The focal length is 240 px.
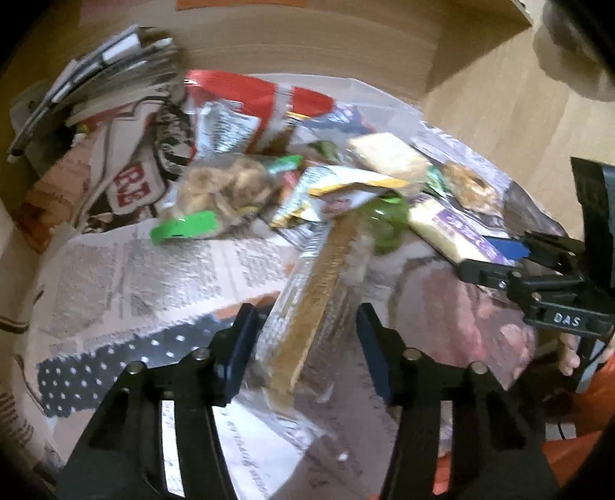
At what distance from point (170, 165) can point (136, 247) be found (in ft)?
0.39

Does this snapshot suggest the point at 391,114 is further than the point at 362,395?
Yes

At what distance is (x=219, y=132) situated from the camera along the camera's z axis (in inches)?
5.18

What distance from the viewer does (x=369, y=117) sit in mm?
218

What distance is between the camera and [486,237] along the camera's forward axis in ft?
0.56

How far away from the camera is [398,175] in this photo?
18.5 cm

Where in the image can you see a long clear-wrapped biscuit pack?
(308, 300)

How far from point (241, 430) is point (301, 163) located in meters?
0.18

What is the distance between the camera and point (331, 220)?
138 millimetres

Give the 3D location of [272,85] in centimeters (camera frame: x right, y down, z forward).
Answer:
(-2.0, -9.3, 11.1)

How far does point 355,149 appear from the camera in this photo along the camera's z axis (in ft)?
0.69

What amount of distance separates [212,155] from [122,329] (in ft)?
0.42

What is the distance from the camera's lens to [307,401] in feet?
0.33

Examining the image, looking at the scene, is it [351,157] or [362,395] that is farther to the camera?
[351,157]

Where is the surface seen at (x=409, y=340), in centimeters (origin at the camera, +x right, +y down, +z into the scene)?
(6.2, 5.5, 12.6)

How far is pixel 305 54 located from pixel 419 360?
0.45 m

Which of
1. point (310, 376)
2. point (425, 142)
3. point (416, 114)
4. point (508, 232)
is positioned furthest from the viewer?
point (425, 142)

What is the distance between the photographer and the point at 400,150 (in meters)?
0.21
